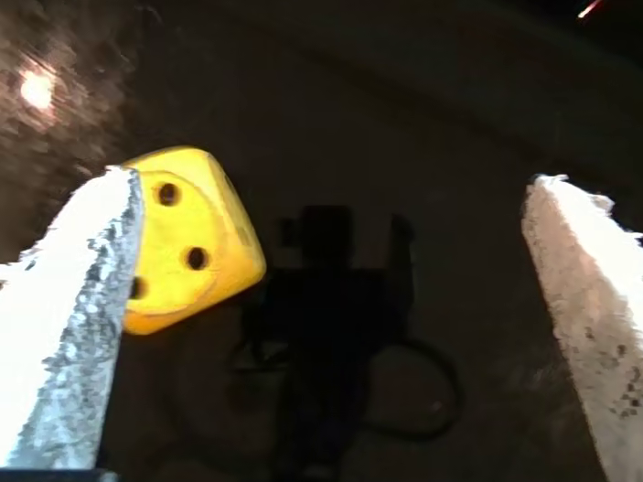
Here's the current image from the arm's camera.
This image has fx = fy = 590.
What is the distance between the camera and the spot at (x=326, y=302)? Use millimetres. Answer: about 233 mm
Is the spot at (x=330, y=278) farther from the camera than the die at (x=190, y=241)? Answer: yes
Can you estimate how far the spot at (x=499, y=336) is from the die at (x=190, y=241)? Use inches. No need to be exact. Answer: about 5 in
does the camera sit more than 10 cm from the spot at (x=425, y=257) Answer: yes
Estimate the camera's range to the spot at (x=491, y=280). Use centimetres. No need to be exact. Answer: about 23 cm
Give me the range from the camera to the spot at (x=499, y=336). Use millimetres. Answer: about 234 mm
